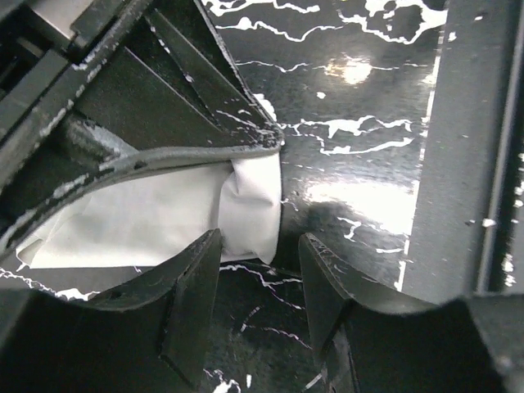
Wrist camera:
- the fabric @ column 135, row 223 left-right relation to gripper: left
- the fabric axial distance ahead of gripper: 2.2 centimetres
